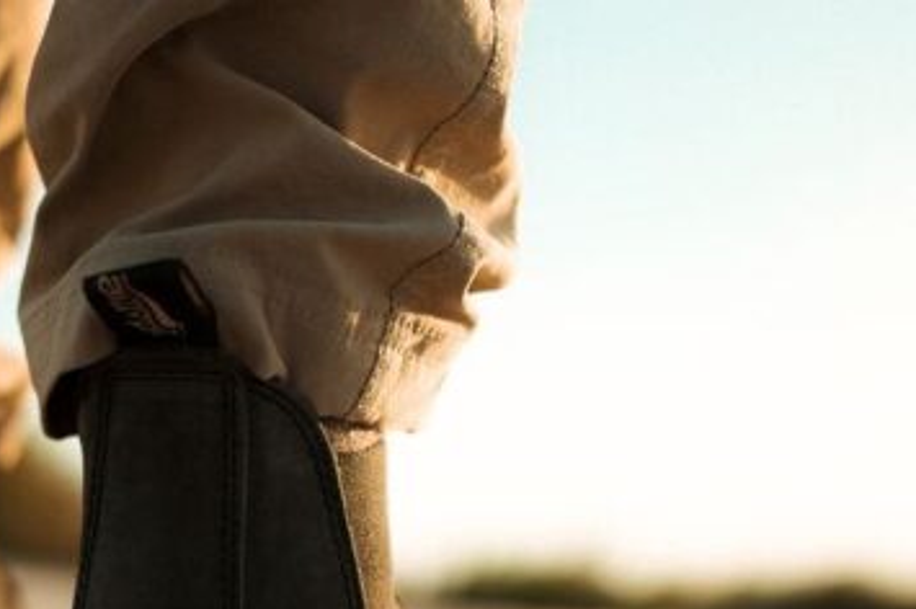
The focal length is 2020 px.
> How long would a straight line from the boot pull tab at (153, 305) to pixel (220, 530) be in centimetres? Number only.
6.0
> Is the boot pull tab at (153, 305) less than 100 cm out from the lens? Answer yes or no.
yes
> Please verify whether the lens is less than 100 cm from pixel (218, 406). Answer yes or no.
yes
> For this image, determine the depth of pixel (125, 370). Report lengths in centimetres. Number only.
52.3
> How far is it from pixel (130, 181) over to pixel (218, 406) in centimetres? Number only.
6.4
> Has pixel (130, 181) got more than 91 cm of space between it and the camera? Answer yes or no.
no
